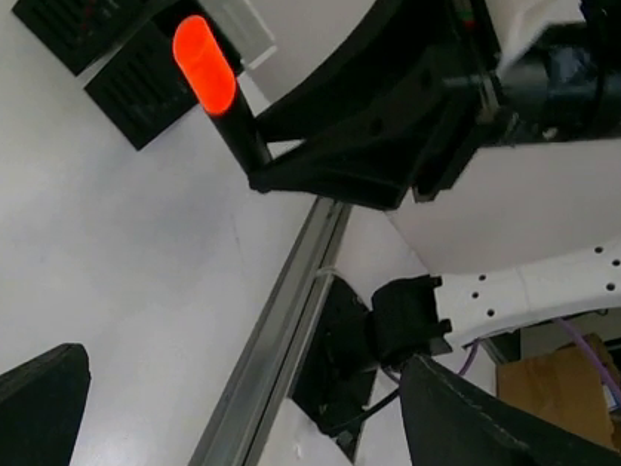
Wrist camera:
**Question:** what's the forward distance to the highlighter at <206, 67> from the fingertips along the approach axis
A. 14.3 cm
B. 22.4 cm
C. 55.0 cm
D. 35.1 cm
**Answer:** A

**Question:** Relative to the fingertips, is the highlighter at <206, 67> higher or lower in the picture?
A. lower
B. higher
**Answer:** B

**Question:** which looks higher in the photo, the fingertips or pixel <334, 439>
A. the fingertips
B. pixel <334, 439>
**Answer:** A

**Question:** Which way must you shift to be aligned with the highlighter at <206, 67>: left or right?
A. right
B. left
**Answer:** B

